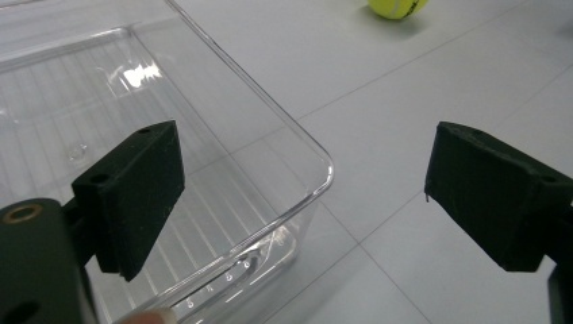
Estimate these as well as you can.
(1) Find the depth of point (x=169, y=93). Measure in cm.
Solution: ~21.5 cm.
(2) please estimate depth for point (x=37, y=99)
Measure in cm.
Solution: ~20.2 cm.
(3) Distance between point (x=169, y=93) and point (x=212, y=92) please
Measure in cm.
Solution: ~3.1 cm.
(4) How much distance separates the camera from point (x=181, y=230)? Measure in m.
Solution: ~0.154 m.
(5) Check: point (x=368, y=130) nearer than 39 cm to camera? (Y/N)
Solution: Y.
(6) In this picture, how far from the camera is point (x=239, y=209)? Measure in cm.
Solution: ~16.4 cm.
